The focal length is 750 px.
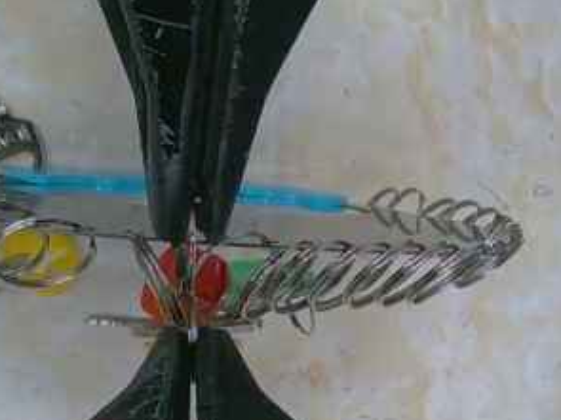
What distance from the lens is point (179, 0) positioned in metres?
0.101

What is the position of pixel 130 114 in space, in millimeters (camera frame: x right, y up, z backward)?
(-54, 34, -264)

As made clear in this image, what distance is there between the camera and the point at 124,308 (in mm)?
264

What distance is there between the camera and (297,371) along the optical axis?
29.0cm

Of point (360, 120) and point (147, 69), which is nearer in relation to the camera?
point (147, 69)

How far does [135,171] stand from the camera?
265 millimetres

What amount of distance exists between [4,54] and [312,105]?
115 mm

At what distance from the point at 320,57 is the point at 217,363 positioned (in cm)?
19.6

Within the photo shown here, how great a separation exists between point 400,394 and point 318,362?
40 mm

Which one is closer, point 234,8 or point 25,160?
point 234,8

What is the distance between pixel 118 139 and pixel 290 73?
0.233 feet

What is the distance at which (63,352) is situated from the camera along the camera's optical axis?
0.255 m

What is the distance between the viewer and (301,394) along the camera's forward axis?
0.291 metres

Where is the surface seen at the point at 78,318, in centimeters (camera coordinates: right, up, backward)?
(-7.1, -3.8, -25.7)

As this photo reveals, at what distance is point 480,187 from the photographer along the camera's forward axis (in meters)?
0.323

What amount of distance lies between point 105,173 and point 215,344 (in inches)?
5.72

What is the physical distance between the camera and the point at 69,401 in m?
0.256

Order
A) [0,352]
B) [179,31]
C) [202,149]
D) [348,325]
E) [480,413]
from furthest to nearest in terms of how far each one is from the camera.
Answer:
[480,413], [348,325], [0,352], [202,149], [179,31]

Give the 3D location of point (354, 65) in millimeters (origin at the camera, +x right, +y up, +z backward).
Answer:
(28, 56, -299)

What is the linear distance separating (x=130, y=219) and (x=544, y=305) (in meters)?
0.189

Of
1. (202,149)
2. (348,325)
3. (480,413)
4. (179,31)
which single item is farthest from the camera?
(480,413)

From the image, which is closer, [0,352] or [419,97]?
[0,352]

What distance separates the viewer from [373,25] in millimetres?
302
